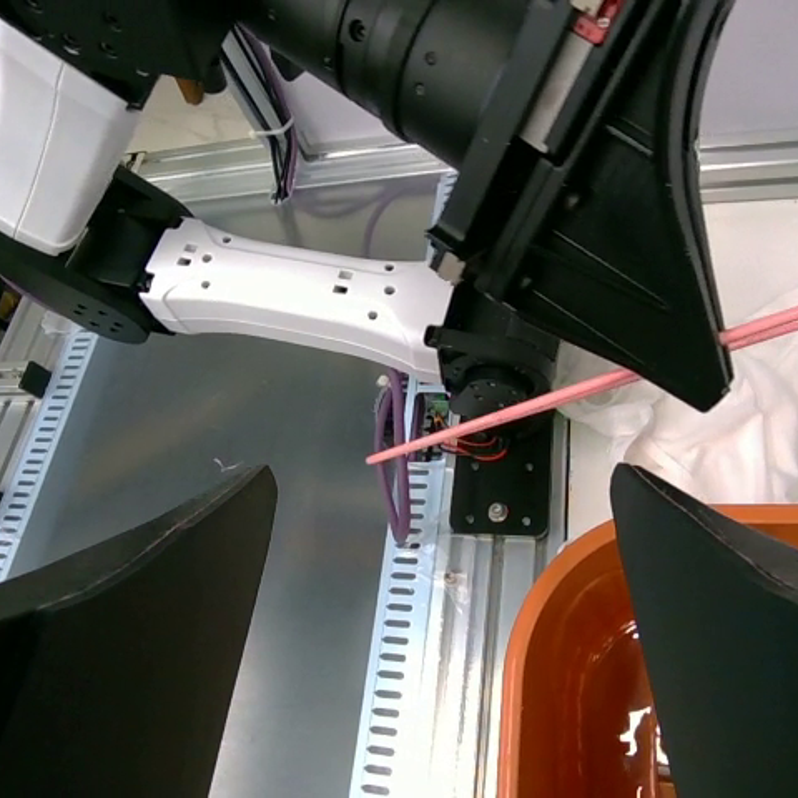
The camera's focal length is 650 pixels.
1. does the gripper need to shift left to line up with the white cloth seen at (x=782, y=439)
no
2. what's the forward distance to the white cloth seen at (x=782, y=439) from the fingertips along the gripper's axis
That'd be 169 mm.
